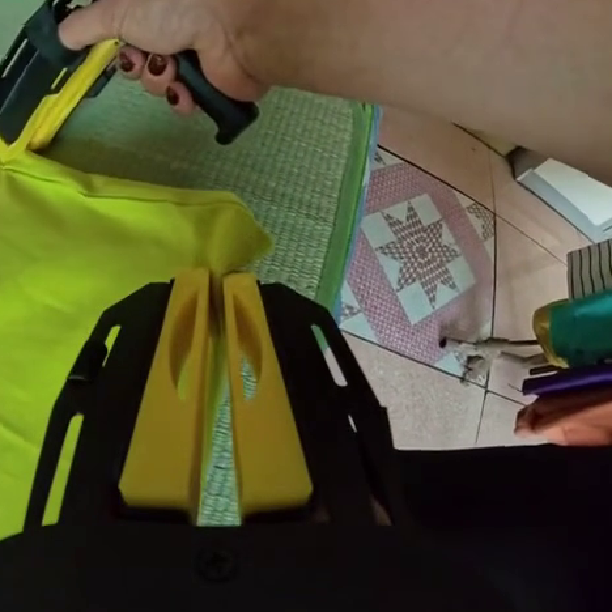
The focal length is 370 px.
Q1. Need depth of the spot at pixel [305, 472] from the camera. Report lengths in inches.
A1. approximately 2.7 in

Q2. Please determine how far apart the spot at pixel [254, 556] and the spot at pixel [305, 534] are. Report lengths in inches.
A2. approximately 0.4 in

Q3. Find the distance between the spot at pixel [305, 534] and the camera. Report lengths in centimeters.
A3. approximately 5.4 cm

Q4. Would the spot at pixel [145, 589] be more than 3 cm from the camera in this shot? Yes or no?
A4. yes

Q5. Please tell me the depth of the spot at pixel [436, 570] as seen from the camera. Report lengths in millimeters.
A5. approximately 51 mm

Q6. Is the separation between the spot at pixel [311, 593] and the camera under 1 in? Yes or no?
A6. no

